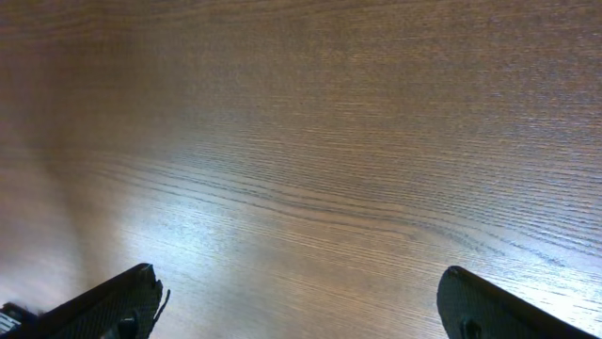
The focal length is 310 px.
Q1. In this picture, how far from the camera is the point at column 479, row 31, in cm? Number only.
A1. 19.2

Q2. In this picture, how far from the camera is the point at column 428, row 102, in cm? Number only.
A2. 21.5

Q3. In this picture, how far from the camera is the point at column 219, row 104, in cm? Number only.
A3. 28.8

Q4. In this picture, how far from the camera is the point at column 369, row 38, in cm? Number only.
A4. 21.9

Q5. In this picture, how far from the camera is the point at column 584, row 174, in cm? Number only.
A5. 18.9

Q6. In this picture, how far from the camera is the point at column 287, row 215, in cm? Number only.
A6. 28.8

